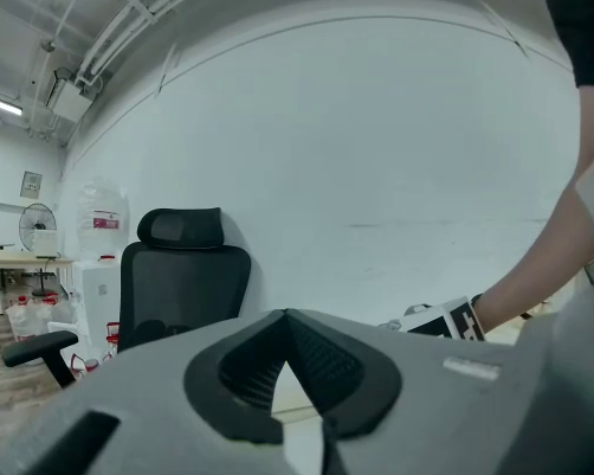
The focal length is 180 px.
Relative to the camera, the spot at (417, 147) sits at a depth of 50.2 centimeters.
Of the spot at (356, 305) and the spot at (210, 94), the camera is farther from the spot at (210, 94).
The spot at (412, 127) has a depth from the camera of 50.4 centimeters.
When the spot at (257, 297) and the spot at (157, 116) are compared by camera distance, the farther is the spot at (157, 116).
The camera is separated from the spot at (136, 313) by 48.4 centimeters.
